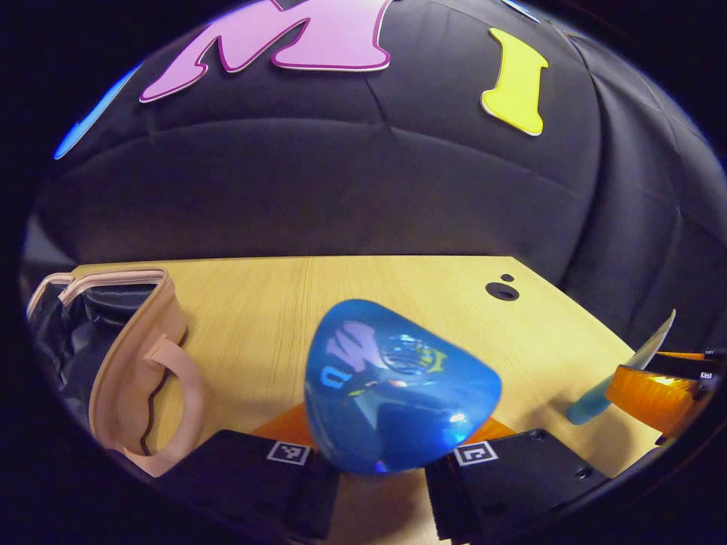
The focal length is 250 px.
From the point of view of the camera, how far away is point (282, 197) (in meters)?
0.30

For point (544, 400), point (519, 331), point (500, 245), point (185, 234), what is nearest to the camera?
point (544, 400)

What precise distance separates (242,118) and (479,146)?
328 millimetres

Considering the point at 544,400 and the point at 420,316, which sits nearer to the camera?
the point at 544,400

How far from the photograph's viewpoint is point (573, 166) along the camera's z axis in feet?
1.02

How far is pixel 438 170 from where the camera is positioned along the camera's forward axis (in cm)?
30.2

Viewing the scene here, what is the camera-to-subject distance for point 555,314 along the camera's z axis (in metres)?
0.26

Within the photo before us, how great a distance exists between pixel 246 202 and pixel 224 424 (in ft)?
0.97

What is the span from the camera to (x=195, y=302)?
0.26 metres

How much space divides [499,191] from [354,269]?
279 mm

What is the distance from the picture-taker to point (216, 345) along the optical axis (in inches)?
7.85

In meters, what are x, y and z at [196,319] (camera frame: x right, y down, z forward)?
(-0.195, 0.060, 0.228)

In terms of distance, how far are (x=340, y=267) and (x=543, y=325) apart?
0.30m

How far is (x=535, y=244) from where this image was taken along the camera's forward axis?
0.41 m

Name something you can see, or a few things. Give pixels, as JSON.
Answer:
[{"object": "blue bottle", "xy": [397, 393]}, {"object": "tube", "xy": [591, 404]}, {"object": "suitcase", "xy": [128, 355]}]

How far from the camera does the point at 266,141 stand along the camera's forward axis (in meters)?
0.24

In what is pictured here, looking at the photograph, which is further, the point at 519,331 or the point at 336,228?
the point at 336,228

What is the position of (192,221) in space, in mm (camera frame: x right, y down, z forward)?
(-263, -89, 297)
